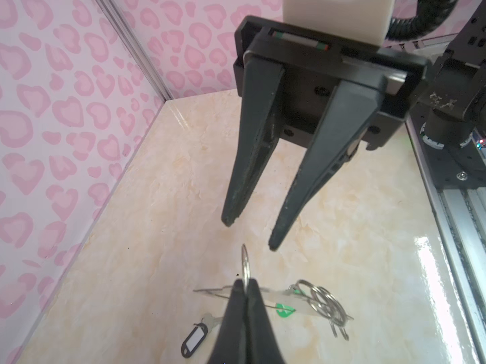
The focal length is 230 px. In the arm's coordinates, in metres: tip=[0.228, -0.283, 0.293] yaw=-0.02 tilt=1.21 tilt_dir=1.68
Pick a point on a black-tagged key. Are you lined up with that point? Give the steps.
Black-tagged key: at (194, 338)
Where the gripper would land if it went straight down: (310, 349)
Error right in the image ≈ -0.170 m
Error up in the image ≈ 0.019 m
Image right, in the arm's axes = (cos(yaw), sin(yaw)) = (cos(-0.02), sin(-0.02)) = (1.000, -0.020)
Image up, in the arm's axes = (-sin(yaw), cos(yaw)) = (0.020, 1.000)
Move = error right × image right + error up × image up = -0.170 × (1.000, -0.020) + 0.019 × (0.020, 1.000) = (-0.170, 0.022) m
Goal = tip + move = (0.228, -0.283) + (-0.170, 0.022) = (0.058, -0.261) m
Distance to move = √((-0.170)² + 0.022²) = 0.171 m
Lined up (within 0.02 m)? 0.171 ≥ 0.02, so no
